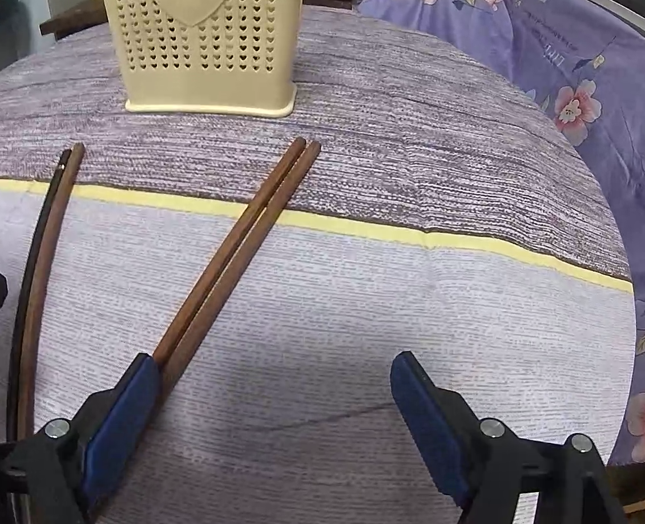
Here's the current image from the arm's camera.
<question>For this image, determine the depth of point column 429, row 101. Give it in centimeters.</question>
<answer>28.5 cm.</answer>
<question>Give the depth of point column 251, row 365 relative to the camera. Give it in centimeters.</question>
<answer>12.5 cm.</answer>
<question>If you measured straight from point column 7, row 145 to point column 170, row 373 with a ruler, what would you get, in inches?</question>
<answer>10.1 in.</answer>
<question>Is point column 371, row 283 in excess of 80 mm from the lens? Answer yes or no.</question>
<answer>Yes.</answer>
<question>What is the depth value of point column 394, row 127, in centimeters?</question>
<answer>24.5 cm.</answer>
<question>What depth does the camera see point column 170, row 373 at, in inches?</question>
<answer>4.6 in.</answer>
